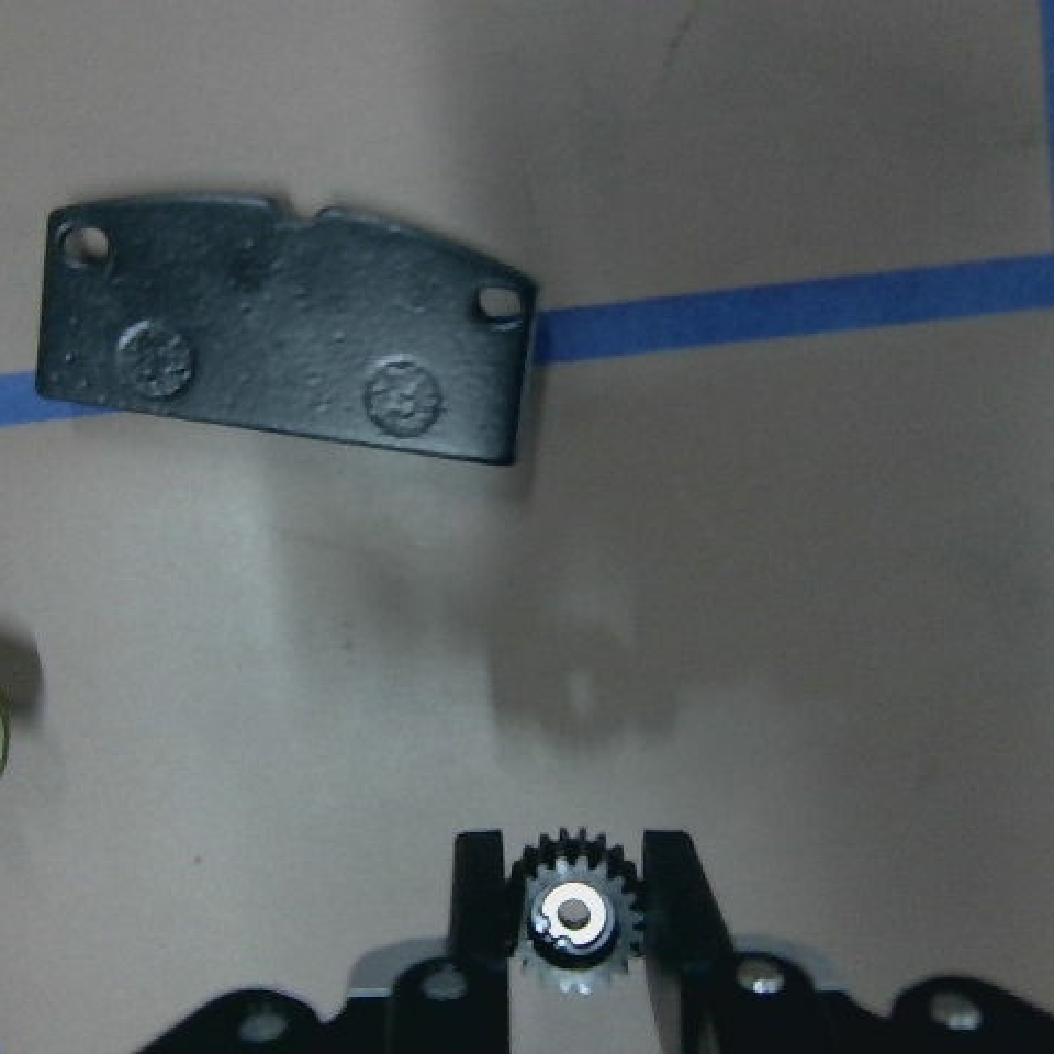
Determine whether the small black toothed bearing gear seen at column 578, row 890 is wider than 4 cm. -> nope
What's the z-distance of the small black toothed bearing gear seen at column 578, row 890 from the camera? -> 5.7 in
